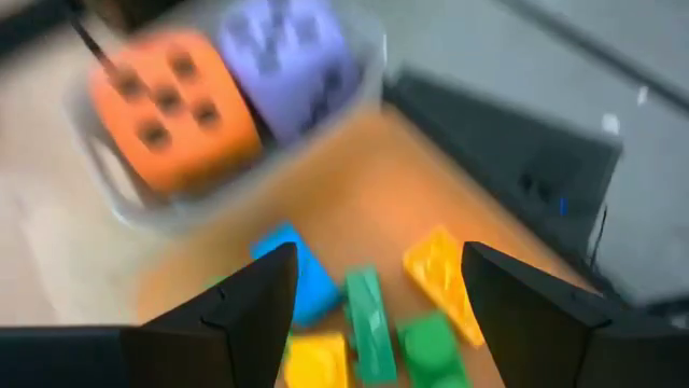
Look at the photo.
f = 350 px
farther of pixel x=528, y=99 and pixel x=374, y=33 - pixel x=528, y=99
pixel x=138, y=185 behind pixel x=284, y=314 (depth) - 0.139m
camera-to-pixel x=553, y=253 distance - 0.214m
viewer distance to pixel x=674, y=126 - 1.143m
viewer distance to pixel x=355, y=154 - 0.248m
pixel x=374, y=33 distance from pixel x=284, y=314 - 0.193m
